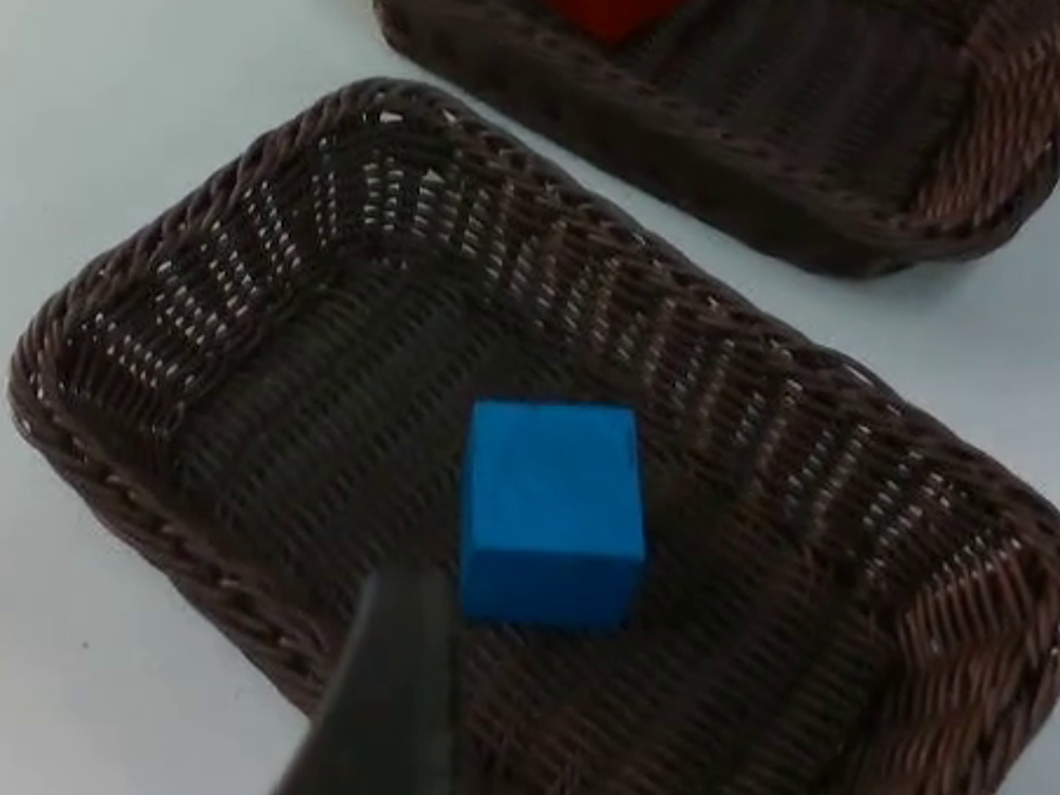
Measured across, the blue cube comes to 51 millimetres.
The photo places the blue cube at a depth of 413 millimetres.
